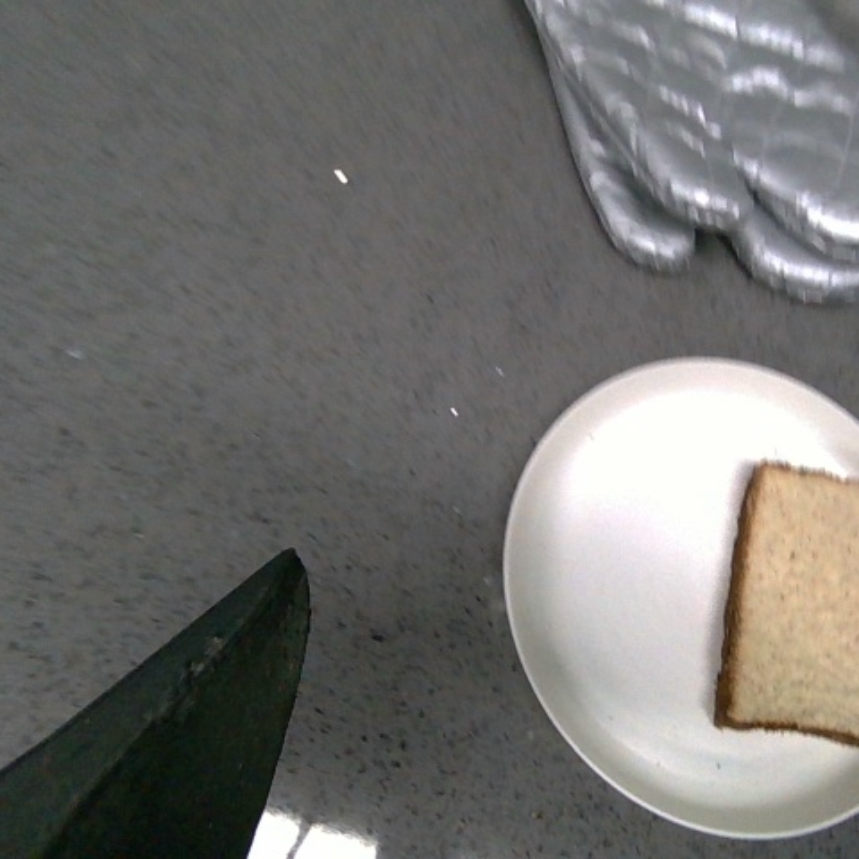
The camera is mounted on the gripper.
For the fingertips to be even with the bread at (824, 657), the arm must advance 11.7 cm.
To be aimed dead at the bread at (824, 657), I should move in my camera view down.
In the photo, the bread at (824, 657) is found to the right of the gripper.
